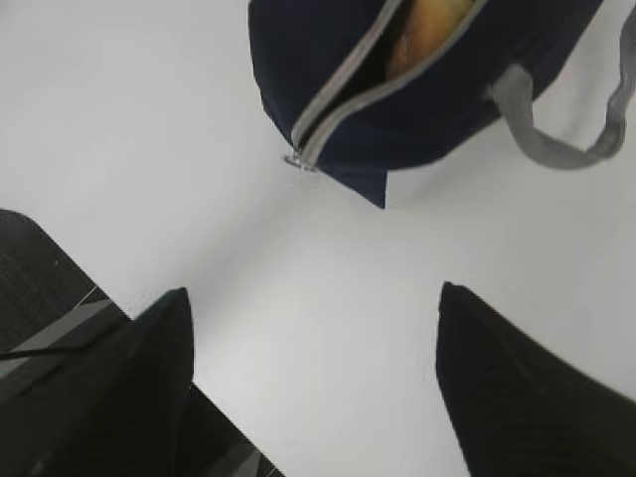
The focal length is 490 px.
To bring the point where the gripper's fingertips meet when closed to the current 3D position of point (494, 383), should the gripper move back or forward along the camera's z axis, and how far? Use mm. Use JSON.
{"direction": "back", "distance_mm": 33}

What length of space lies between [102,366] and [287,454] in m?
0.348

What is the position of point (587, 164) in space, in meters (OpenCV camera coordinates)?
(0.208, -0.044, 0.382)

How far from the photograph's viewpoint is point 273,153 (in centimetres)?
41.4

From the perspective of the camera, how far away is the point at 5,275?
112.1 centimetres

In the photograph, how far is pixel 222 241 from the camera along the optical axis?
1.345 feet

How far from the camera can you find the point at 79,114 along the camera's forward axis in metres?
0.429

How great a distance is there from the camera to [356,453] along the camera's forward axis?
388 mm

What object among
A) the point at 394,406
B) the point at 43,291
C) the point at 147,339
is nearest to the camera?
the point at 147,339

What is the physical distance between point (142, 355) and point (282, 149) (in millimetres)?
337

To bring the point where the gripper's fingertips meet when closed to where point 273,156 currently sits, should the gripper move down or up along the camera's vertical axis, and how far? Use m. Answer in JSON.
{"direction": "up", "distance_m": 0.080}

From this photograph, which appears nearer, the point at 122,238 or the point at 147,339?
the point at 147,339

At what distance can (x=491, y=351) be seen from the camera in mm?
89

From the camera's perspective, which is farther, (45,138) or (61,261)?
(61,261)

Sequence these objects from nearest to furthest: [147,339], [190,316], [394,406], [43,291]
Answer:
1. [147,339]
2. [190,316]
3. [394,406]
4. [43,291]

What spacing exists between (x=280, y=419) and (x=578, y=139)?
32.9 cm

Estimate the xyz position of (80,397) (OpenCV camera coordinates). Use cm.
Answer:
(-3.6, 2.7, 7.4)

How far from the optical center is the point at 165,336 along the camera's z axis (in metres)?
0.098

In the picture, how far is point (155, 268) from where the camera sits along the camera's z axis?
0.411m

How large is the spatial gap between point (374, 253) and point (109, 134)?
9.84 inches

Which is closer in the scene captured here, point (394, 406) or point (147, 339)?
point (147, 339)

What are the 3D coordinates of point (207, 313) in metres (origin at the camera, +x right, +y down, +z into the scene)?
(-0.094, 0.077, 0.405)

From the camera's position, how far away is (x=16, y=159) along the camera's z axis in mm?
429

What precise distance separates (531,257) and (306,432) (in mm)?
227

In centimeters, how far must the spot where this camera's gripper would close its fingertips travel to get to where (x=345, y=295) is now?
28.0

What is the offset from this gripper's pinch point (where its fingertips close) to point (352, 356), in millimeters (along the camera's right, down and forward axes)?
(27, 84, 273)

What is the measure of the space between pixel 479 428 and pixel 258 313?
1.047 ft
